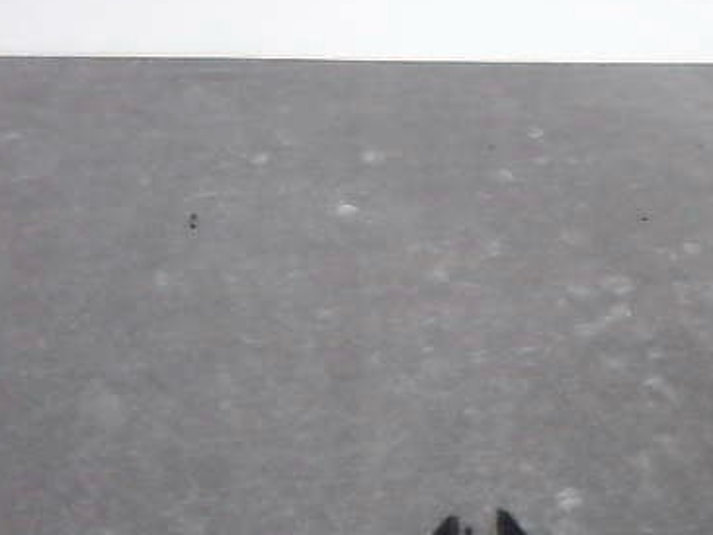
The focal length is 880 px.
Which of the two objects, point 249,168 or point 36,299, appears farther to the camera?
point 249,168

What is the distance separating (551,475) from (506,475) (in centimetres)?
1.6

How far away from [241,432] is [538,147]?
0.32 m

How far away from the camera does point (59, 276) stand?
427 millimetres

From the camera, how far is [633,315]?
0.39 m

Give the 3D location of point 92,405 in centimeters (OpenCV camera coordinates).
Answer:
(-9.6, 5.1, 34.1)

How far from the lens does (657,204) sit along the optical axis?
488 millimetres

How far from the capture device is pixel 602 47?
2.355 feet

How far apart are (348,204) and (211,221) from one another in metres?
0.07

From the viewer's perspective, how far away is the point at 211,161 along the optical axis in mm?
548

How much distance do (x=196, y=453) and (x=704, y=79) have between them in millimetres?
547

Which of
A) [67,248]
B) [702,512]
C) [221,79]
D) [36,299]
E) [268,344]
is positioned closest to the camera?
[702,512]

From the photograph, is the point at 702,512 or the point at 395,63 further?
the point at 395,63

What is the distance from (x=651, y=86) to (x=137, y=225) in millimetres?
411

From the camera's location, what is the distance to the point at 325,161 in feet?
1.80

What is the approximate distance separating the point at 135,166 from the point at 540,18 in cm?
35.0

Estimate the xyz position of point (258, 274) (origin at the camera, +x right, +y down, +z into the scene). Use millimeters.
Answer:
(-45, 4, 426)

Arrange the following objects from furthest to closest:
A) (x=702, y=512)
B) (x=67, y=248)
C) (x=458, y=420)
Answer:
1. (x=67, y=248)
2. (x=458, y=420)
3. (x=702, y=512)

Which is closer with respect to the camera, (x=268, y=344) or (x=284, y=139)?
(x=268, y=344)

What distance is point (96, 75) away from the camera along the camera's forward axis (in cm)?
68.7

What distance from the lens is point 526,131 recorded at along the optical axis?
1.939ft

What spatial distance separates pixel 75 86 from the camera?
0.66 m

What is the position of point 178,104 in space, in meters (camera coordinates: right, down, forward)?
(-0.118, -0.110, 0.634)
